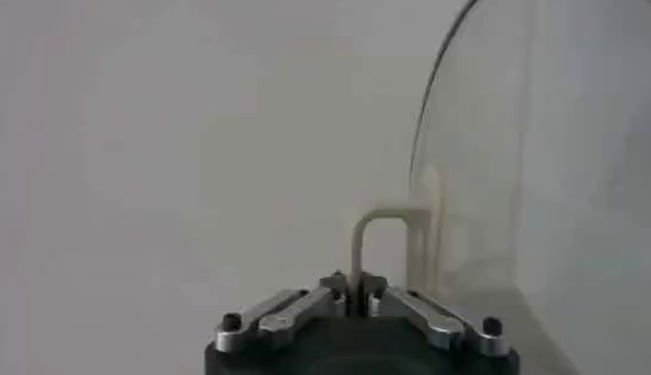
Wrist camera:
The spot at column 145, row 313 closer than the spot at column 381, row 131? (Y/N) N
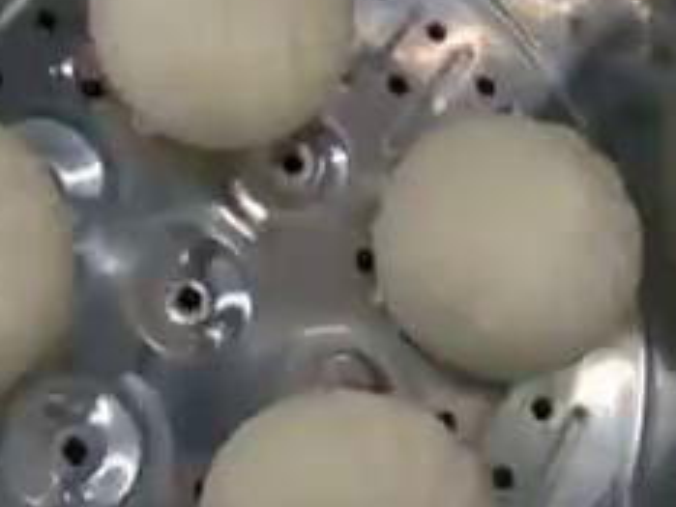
The spot at column 456, row 178 closer than the spot at column 47, row 215? (Y/N) N
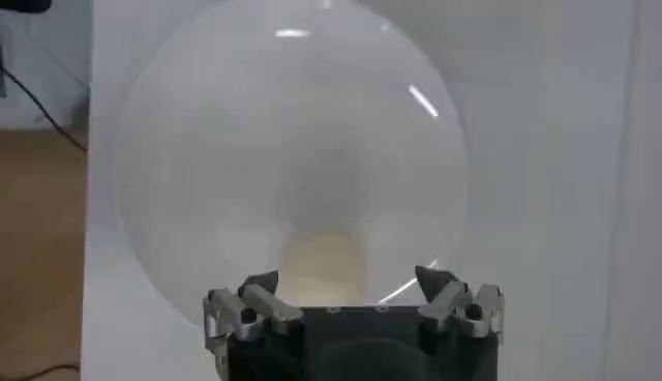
The spot at column 28, row 159 closer than the spot at column 153, row 150? (Y/N) N
